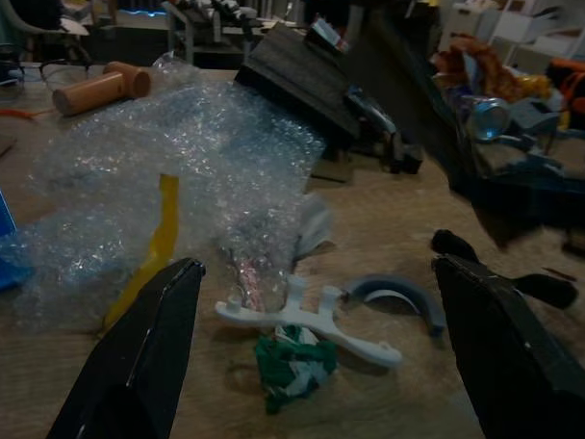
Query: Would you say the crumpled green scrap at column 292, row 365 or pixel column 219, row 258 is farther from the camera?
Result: pixel column 219, row 258
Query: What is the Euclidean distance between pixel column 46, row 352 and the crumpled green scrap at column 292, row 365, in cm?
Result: 12.4 centimeters
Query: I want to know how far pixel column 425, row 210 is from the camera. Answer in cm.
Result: 37.6 centimeters
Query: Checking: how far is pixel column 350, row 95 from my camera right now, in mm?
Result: 441 millimeters
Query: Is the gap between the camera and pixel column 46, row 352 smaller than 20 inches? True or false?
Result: true
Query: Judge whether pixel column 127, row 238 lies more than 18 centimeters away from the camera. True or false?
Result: true
